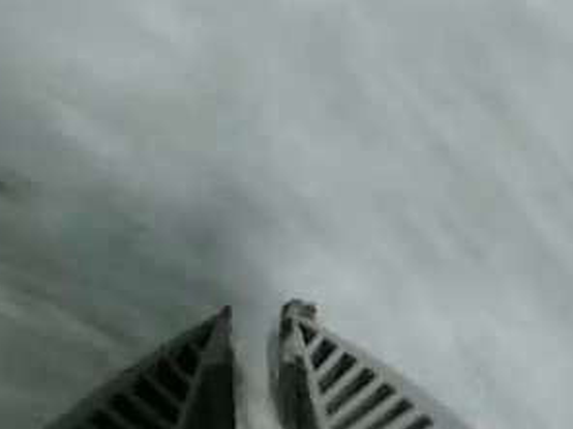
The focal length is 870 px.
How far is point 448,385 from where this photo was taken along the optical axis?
148 millimetres

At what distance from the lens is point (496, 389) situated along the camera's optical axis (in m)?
0.148

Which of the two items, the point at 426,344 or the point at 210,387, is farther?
the point at 426,344

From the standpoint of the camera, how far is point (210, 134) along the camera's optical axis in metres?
0.155

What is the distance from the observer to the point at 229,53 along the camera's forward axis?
156 millimetres

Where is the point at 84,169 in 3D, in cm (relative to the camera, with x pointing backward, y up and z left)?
(-15.5, 0.8, 3.6)

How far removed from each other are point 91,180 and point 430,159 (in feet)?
0.197

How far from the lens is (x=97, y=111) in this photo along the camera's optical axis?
15.6cm

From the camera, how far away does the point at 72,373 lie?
15.1 centimetres

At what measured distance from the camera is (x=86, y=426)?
0.103 m

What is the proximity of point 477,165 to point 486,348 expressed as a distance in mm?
32

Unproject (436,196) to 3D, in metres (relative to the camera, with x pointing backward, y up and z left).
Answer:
(-0.152, 0.003, -0.026)

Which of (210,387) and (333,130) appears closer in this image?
(210,387)

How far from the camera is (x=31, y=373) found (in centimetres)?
15.0

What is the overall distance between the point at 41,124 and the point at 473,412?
0.091 m

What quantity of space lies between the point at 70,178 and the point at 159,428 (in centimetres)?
6.3

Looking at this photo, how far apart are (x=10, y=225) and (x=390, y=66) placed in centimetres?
7.3

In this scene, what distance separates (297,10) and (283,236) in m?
0.041

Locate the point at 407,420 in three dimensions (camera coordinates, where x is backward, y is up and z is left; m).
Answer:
(-0.101, -0.024, -0.014)

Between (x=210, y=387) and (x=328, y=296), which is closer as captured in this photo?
(x=210, y=387)

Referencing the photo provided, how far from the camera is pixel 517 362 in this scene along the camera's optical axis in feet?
0.486
